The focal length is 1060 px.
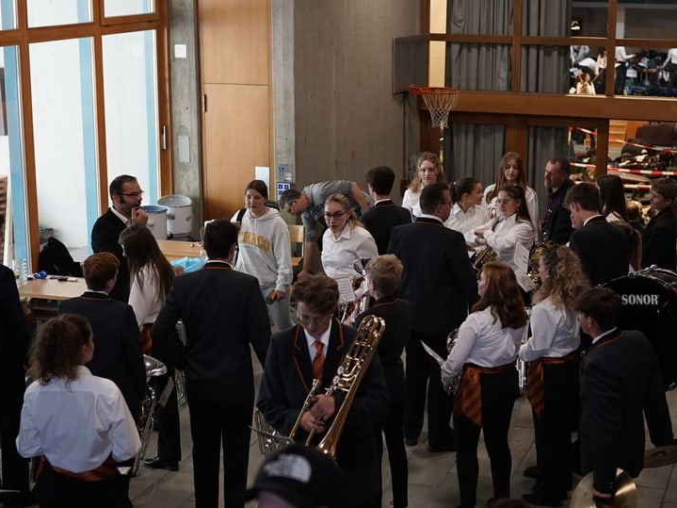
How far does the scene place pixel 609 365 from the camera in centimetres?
498

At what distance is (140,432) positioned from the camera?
18.5 ft

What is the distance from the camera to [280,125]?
10.5 meters

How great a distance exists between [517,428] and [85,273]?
11.5 ft

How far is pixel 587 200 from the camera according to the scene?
23.3 ft

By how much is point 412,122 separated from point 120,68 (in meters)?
3.77

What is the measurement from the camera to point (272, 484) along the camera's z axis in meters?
2.49

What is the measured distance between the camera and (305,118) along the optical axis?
418 inches

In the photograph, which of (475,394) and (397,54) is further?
(397,54)

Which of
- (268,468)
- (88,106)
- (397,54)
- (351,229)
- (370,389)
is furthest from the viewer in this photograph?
(397,54)

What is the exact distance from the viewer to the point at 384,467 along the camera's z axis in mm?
6740

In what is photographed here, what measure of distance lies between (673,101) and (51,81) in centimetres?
668

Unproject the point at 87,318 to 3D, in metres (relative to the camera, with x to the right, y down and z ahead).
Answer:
(-1.26, 0.32, 5.34)

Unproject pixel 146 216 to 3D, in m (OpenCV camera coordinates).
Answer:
(-1.30, -0.25, 7.18)

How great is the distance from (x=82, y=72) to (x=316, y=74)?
235 centimetres

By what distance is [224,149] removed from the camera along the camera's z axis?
10.9m

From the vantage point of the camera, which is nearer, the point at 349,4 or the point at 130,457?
the point at 130,457

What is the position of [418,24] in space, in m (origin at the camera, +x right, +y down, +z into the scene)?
(0.94, -2.70, 12.51)

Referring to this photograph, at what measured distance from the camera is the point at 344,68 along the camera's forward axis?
11078 mm

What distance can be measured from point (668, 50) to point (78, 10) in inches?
252

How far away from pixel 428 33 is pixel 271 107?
9.25ft

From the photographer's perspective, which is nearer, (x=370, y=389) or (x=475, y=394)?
(x=370, y=389)

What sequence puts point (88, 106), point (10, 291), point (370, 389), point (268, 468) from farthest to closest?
point (88, 106), point (10, 291), point (370, 389), point (268, 468)
